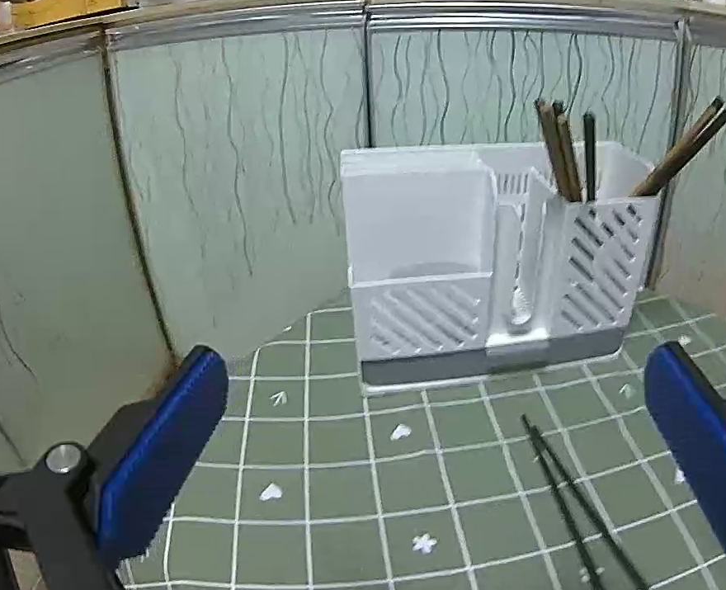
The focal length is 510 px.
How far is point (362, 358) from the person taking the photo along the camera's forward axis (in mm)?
395

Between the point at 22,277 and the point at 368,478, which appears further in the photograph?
the point at 22,277

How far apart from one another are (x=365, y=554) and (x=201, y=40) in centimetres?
69.5

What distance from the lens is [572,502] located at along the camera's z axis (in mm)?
308

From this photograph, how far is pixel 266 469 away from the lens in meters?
0.358

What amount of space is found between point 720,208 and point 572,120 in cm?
28.8

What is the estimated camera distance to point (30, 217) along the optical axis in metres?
0.610

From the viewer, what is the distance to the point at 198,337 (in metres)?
0.994

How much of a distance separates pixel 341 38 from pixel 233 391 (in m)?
0.484

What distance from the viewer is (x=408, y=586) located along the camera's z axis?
27.4 centimetres

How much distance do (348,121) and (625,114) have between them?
40.0cm

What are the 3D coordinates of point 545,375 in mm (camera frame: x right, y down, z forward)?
(155, 73, 417)

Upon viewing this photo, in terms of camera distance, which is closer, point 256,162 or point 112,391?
point 256,162

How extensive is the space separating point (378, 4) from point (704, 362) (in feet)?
1.929

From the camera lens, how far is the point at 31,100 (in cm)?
57.2

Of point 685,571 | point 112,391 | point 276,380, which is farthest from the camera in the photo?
point 112,391

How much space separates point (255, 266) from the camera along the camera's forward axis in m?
0.863

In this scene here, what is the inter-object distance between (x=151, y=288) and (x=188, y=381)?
0.926 meters

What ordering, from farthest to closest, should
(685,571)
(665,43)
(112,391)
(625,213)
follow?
1. (112,391)
2. (665,43)
3. (625,213)
4. (685,571)

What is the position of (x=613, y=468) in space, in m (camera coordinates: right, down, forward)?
(0.176, 0.134, 0.325)

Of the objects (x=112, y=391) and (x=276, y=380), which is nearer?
(x=276, y=380)

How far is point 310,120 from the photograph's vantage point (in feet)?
2.315

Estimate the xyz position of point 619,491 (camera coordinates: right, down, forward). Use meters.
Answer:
(0.173, 0.146, 0.308)
